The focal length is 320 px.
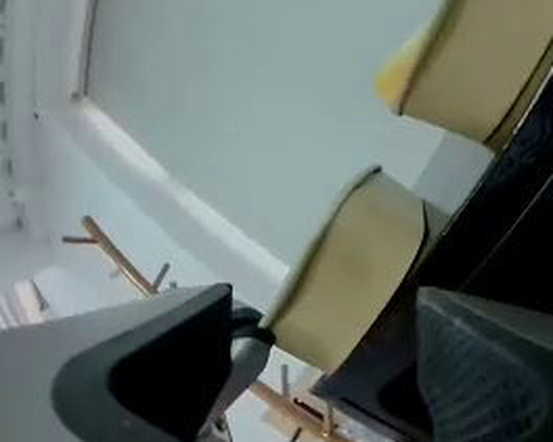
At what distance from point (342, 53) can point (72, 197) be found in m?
1.460

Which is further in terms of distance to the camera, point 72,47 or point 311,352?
point 72,47

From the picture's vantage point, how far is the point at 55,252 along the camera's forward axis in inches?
80.22

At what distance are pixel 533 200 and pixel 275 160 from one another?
0.890 m

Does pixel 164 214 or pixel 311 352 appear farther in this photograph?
pixel 164 214

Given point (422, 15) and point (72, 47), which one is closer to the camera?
point (422, 15)

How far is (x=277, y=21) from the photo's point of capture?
0.749 m

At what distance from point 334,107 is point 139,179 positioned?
32.70 inches

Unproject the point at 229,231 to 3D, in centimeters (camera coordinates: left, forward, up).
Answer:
(17.0, 116.7, -4.0)

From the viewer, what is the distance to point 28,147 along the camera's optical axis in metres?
1.519

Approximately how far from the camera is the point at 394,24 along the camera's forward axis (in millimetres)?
608

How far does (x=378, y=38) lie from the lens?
644mm

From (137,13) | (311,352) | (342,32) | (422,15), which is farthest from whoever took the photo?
(137,13)

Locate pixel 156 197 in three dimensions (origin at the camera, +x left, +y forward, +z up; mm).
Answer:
(454, 1181, 75)

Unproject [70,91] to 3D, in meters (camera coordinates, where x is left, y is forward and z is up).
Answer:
(1.052, 1.372, 0.587)

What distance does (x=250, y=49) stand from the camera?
2.719ft

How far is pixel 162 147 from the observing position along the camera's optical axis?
1226mm

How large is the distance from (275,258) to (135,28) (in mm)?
1027

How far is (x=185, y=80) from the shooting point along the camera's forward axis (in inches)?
39.80

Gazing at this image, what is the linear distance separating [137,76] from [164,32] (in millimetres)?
246

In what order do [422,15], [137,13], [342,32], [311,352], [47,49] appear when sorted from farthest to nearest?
[47,49]
[137,13]
[342,32]
[422,15]
[311,352]

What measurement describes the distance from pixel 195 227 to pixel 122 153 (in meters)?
0.485

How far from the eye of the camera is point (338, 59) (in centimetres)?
71.7
